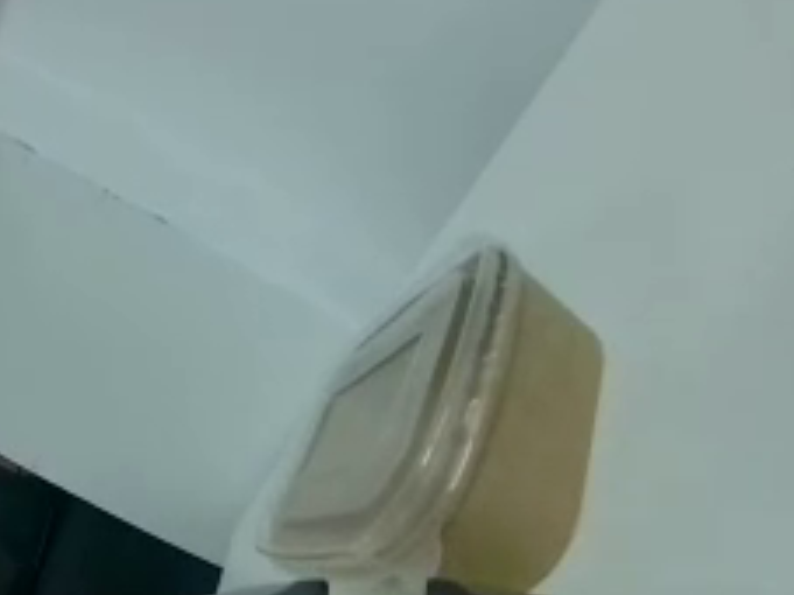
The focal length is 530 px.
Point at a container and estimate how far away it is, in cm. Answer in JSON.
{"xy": [445, 460], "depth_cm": 13.1}
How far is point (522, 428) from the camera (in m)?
0.138
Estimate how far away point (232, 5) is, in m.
0.515
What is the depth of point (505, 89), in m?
0.545
